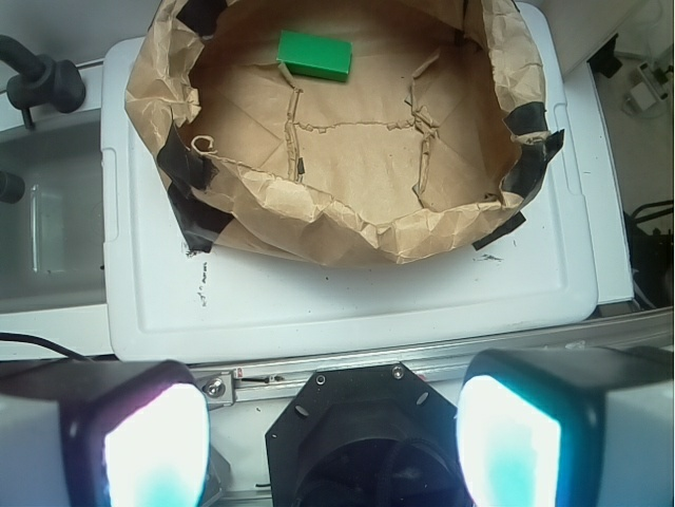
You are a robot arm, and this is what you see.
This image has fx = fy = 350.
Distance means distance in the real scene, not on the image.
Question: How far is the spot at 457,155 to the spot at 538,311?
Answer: 146 mm

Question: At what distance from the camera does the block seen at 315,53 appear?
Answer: 289 mm

